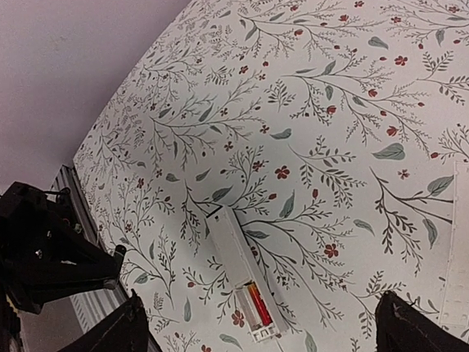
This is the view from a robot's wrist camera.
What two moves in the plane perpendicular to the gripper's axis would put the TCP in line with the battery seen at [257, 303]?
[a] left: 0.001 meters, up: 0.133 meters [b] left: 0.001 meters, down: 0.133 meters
b
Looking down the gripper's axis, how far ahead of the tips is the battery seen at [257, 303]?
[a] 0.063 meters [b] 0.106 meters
b
